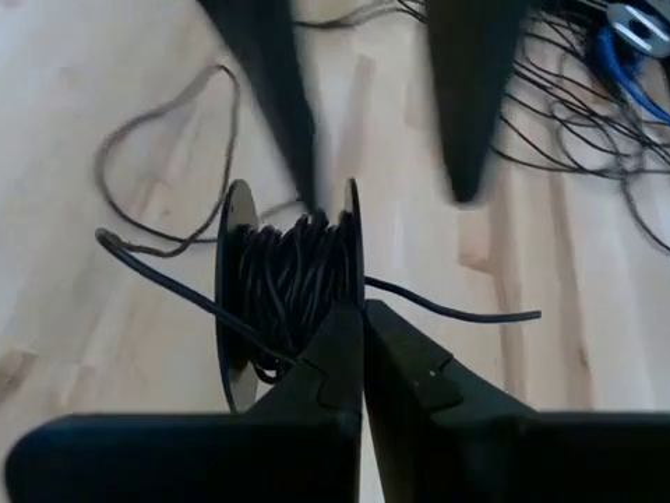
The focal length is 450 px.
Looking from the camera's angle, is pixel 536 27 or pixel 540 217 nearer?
pixel 540 217

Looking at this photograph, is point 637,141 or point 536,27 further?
point 536,27

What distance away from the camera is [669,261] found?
0.341 m

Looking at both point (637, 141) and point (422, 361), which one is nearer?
point (422, 361)

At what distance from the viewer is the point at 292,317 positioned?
0.392ft

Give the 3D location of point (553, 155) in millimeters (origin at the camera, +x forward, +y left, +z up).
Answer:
(357, -170, 75)

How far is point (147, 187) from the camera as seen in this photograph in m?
0.243

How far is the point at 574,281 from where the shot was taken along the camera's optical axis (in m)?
0.304

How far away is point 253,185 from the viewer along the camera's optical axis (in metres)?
0.264

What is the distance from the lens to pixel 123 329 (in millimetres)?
207

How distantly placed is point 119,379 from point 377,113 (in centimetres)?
23.5

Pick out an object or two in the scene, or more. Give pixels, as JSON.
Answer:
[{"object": "black cable spool", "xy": [289, 285]}]

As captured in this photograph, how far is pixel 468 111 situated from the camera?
0.104 meters

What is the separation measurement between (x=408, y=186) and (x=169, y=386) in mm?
189

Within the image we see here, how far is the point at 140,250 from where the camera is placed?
22.6 centimetres

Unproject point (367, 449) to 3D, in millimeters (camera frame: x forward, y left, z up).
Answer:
(215, -15, -94)

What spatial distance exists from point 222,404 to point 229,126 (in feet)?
0.544

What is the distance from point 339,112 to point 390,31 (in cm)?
10.9
